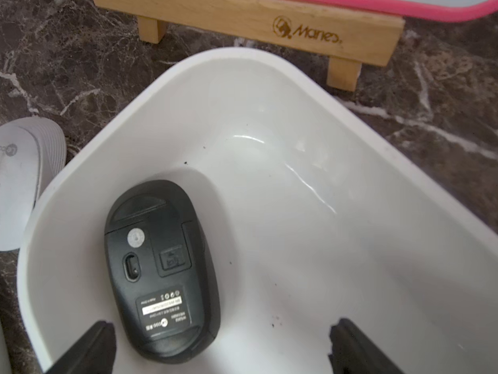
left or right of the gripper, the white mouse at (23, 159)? left
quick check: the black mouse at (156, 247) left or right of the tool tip left
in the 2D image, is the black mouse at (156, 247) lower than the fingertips no
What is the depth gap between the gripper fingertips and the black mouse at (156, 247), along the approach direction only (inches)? 2.3
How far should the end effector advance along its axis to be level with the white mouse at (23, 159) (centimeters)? 11.8
